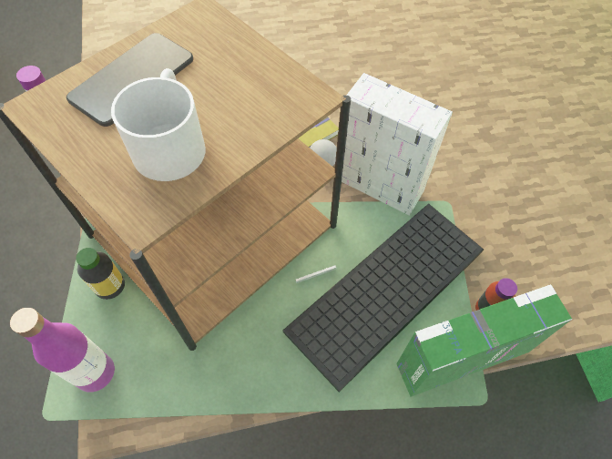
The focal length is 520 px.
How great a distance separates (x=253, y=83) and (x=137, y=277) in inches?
15.75

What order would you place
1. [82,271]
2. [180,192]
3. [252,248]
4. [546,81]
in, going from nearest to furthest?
1. [180,192]
2. [82,271]
3. [252,248]
4. [546,81]

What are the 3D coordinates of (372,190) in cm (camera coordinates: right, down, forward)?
(12.2, -7.2, 95.2)

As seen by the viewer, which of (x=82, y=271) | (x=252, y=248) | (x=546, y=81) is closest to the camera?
(x=82, y=271)

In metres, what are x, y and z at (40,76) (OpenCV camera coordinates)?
(-0.352, -0.203, 0.703)

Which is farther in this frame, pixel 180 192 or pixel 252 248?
pixel 252 248

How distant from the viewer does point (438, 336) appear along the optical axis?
0.67 meters

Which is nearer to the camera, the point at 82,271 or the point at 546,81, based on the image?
the point at 82,271

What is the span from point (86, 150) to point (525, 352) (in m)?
0.70

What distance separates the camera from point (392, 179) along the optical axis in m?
0.89

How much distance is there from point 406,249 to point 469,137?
31.2 cm

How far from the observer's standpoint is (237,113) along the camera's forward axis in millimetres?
644

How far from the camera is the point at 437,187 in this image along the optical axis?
984mm

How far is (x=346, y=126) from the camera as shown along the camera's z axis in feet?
2.29

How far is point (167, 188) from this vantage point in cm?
58.7

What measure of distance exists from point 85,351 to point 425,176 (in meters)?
0.59

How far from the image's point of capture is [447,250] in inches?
35.19

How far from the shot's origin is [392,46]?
1177mm

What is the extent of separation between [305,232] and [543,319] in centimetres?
41.4

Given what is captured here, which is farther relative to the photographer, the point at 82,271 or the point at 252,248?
the point at 252,248

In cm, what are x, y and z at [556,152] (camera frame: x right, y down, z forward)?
(50.9, -15.6, 102.9)

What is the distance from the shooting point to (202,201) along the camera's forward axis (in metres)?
0.58

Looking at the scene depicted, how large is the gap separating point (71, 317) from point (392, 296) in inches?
20.54
